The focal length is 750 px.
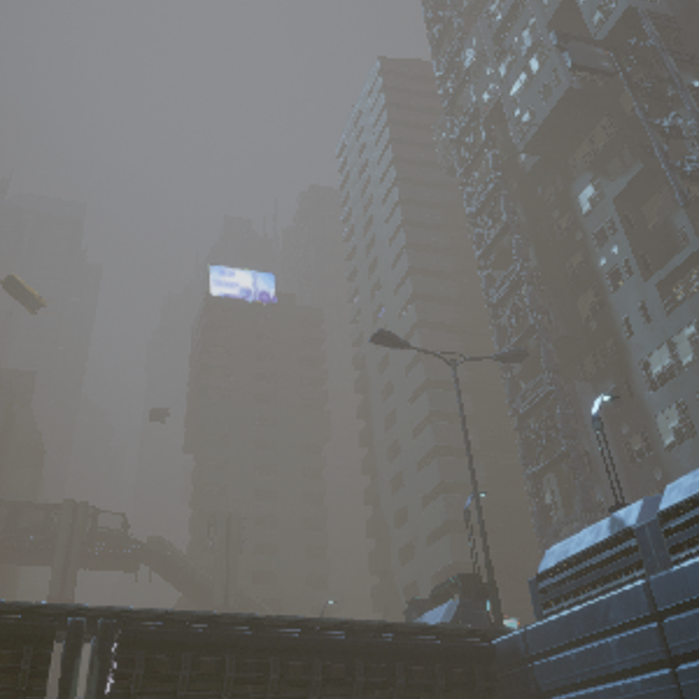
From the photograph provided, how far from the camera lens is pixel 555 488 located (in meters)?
49.3

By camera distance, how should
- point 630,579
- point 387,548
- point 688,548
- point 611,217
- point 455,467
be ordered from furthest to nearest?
point 387,548 → point 455,467 → point 611,217 → point 630,579 → point 688,548

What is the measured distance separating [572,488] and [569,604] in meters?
21.7

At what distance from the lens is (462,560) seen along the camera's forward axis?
201 feet

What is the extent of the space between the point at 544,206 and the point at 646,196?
8401 millimetres

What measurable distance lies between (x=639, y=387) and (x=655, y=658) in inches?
963

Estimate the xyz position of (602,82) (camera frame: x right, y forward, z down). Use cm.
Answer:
(1551, 4553, -1676)

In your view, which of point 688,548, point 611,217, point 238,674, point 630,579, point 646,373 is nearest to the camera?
point 688,548

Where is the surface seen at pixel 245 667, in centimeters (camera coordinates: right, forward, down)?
(-324, 2409, 907)

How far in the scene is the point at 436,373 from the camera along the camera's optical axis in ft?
225

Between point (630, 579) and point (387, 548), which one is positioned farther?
point (387, 548)

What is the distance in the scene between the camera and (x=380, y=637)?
2578 cm

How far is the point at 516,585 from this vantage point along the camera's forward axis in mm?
61752

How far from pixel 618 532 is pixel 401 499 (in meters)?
48.9

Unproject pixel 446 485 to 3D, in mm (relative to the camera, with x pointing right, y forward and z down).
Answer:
(7447, 64784, 10183)

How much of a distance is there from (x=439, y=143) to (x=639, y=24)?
1027 inches

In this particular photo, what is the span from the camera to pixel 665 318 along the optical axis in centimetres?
4103

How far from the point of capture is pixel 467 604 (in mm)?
32131

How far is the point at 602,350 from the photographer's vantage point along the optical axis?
155 ft

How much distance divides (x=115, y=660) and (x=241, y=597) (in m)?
50.8

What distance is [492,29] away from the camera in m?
54.7

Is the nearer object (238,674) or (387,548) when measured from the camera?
(238,674)
